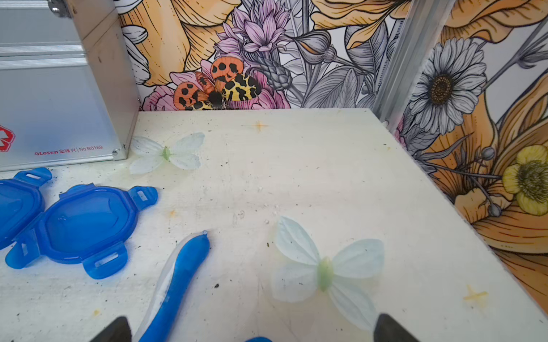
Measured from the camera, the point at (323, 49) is 426 millimeters away.
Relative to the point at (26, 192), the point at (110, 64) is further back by 51 millimeters.
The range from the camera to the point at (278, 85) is 448 millimeters.
